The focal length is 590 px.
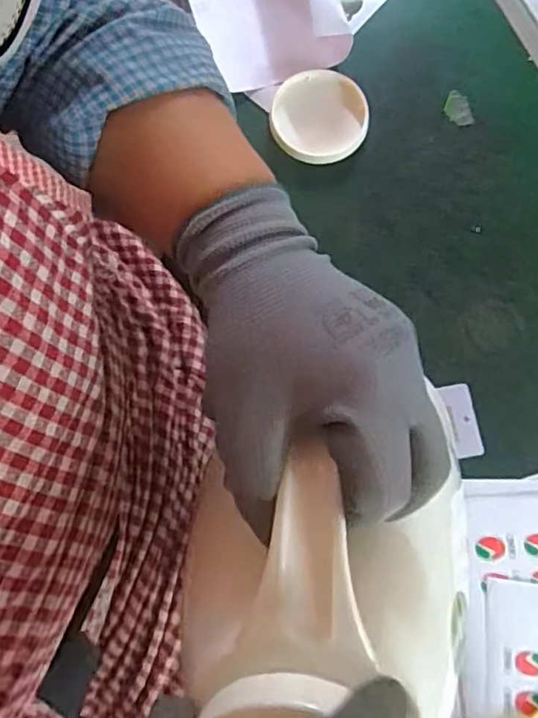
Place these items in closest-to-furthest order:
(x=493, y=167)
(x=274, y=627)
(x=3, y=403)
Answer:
(x=3, y=403)
(x=274, y=627)
(x=493, y=167)

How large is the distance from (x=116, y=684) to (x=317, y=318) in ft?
0.922

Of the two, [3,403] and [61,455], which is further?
[61,455]

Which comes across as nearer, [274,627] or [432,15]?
[274,627]

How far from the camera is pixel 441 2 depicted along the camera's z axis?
467 mm

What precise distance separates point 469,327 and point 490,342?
18mm

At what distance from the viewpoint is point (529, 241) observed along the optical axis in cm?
46.0

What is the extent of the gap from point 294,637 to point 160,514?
0.537 feet

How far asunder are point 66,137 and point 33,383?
4.38 inches

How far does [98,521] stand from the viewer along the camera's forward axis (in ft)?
0.995

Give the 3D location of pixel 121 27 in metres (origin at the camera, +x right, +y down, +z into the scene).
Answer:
(-0.070, -0.158, 0.250)

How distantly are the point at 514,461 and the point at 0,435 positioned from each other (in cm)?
36.1

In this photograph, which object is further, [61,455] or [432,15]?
[432,15]

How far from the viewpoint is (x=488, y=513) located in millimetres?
455

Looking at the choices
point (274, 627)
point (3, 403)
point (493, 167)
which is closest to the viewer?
point (3, 403)

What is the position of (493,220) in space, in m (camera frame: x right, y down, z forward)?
(0.181, -0.117, 0.462)

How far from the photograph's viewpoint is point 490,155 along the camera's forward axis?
46.3 centimetres

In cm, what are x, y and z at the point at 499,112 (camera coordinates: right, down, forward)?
(19.5, -20.9, 46.1)

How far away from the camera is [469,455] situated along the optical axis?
0.460m

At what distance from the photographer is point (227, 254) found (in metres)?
0.240

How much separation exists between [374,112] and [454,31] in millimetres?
105

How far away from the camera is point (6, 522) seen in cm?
24.1

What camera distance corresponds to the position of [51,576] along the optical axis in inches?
10.77
